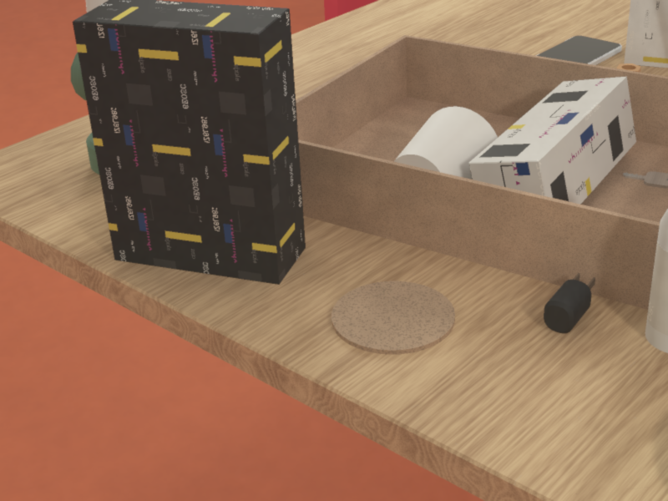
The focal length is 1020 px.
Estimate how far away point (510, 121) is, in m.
1.115
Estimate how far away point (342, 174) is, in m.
0.905
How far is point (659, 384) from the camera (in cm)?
71.6
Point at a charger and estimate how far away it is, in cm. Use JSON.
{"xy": [568, 305], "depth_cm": 75.9}
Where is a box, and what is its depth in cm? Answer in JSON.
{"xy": [563, 141], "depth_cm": 87.7}
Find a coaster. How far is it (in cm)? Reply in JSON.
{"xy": [393, 317], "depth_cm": 79.5}
